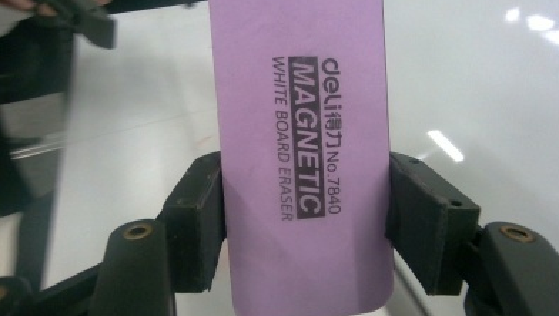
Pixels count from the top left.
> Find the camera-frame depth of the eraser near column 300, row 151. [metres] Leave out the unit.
0.089
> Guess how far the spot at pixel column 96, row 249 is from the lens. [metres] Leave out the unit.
0.205
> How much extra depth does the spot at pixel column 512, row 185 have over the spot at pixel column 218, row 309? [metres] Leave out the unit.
0.065
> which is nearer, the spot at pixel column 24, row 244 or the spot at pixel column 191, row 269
spot at pixel column 191, row 269
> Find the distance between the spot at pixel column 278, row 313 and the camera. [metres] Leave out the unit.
0.090
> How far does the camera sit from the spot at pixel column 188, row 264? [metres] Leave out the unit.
0.072
